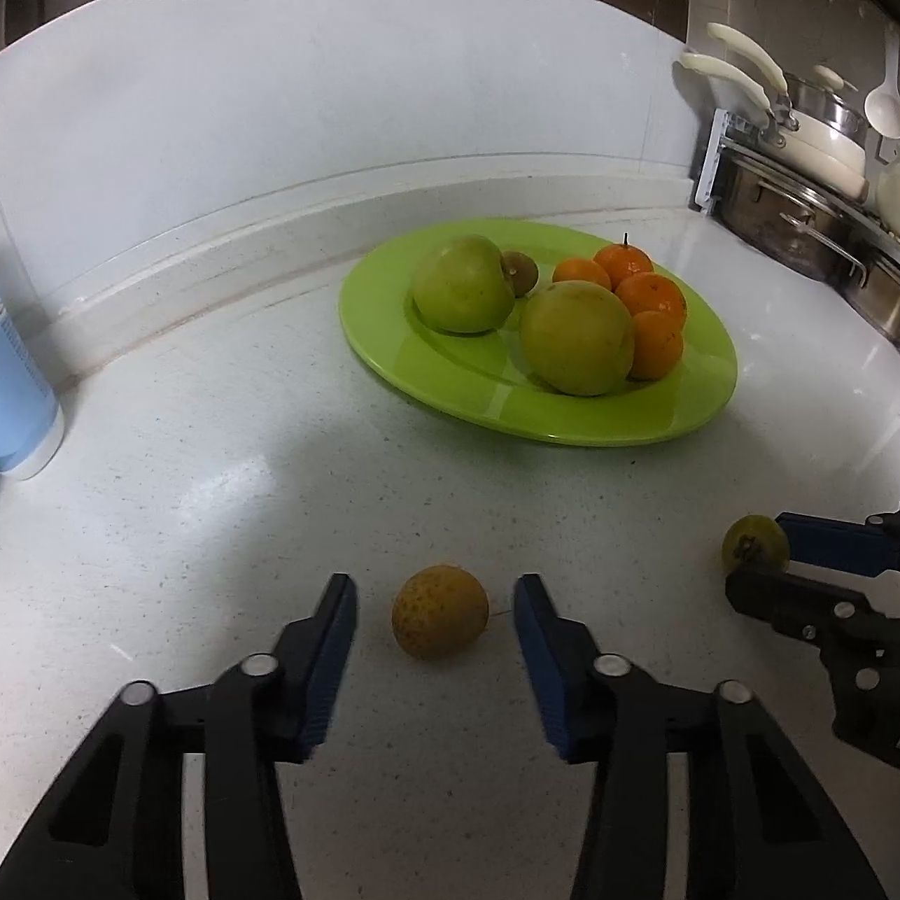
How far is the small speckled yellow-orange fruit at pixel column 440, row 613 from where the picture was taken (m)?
Somewhere near 0.110 m.

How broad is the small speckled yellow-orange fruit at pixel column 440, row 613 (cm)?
Close to 2.8 cm.

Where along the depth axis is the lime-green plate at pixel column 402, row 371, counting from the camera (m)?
It's about 0.173 m away.

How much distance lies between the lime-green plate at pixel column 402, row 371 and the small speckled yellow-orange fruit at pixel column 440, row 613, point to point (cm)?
I get 10.2 cm.

